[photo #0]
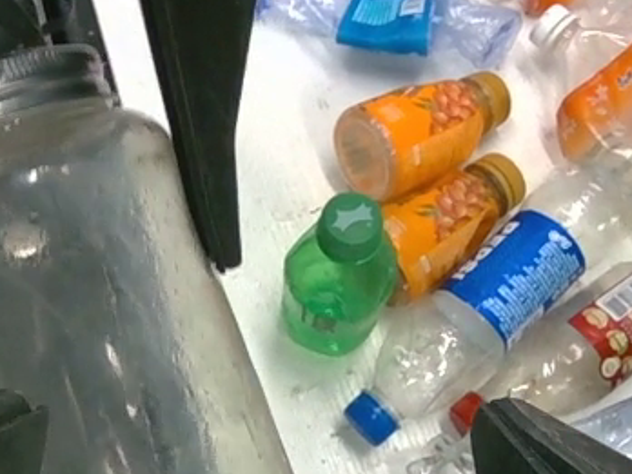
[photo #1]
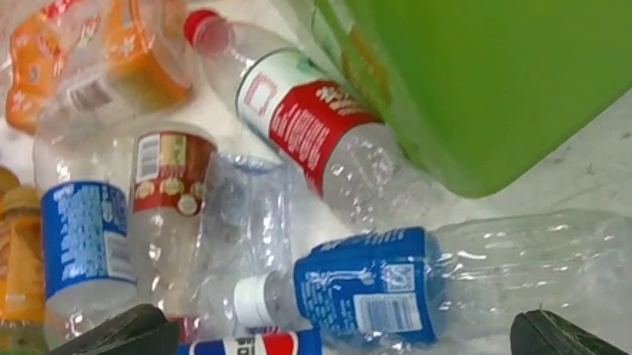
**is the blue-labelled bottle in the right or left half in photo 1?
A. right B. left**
A

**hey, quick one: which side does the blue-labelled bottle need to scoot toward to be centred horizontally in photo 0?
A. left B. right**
A

